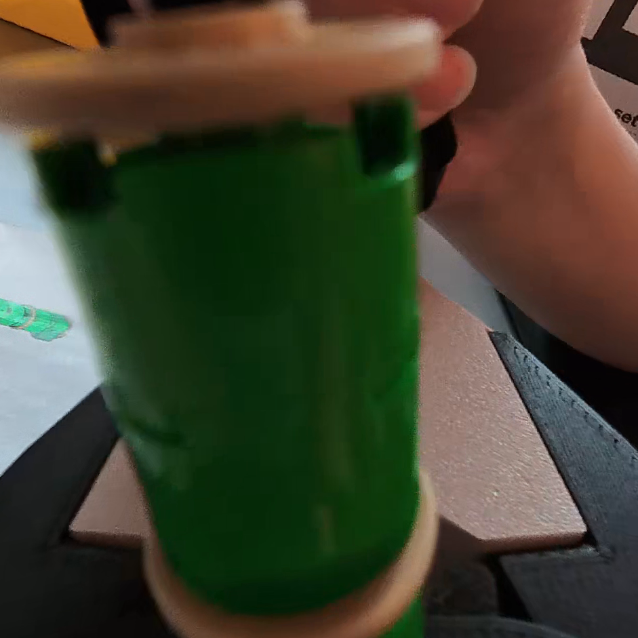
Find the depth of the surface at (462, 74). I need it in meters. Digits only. 0.078
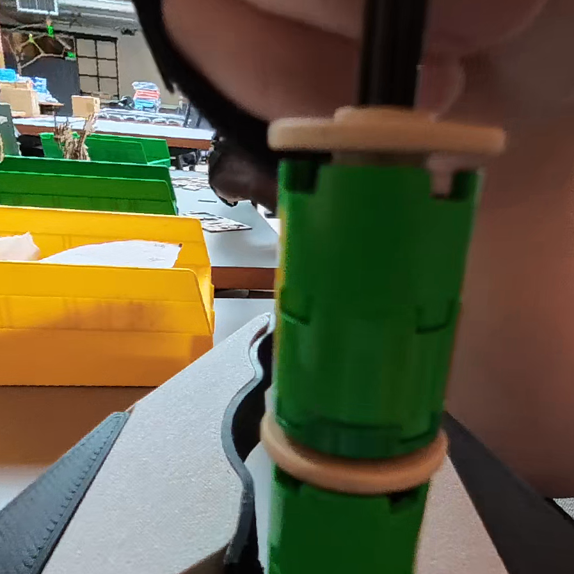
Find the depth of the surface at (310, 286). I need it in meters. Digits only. 0.046
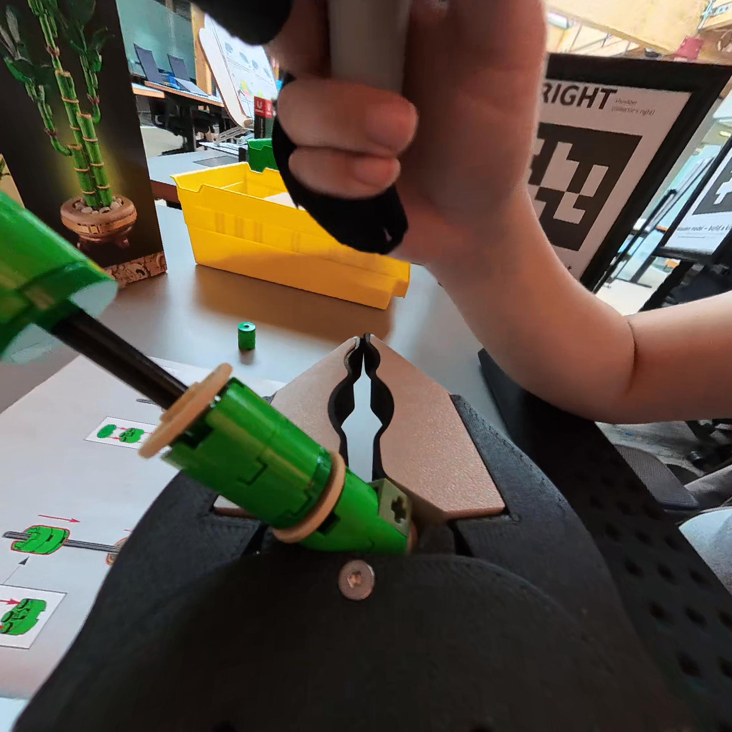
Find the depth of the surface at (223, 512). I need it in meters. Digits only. 0.065
